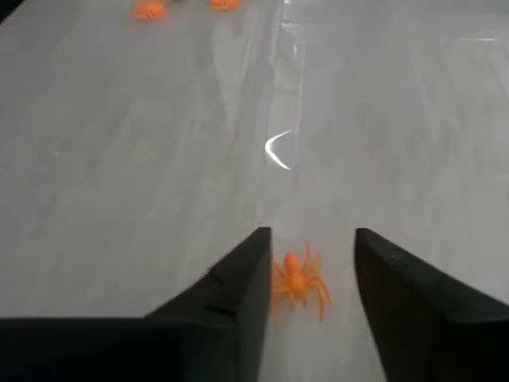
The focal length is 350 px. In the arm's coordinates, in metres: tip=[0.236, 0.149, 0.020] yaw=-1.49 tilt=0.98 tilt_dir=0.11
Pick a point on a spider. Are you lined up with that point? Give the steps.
Spider: pixel (298, 280)
Spot straight below the gripper: (318, 287)
Offset right in the image ≈ -0.008 m
Offset up in the image ≈ 0.003 m
Image right, in the arm's axes = (cos(yaw), sin(yaw)) = (cos(-1.49), sin(-1.49)) = (0.081, -0.997)
Image up, in the arm's axes = (-sin(yaw), cos(yaw)) = (0.997, 0.081)
Move = offset right × image right + offset up × image up = -0.008 × (0.081, -0.997) + 0.003 × (0.997, 0.081) = (0.002, 0.008) m
Target = tip + move = (0.236, 0.149) + (0.002, 0.008) = (0.238, 0.157) m
Distance to move = √(0.002² + 0.008²) = 0.008 m
Lined up (within 0.02 m)? 0.008 < 0.02, so yes
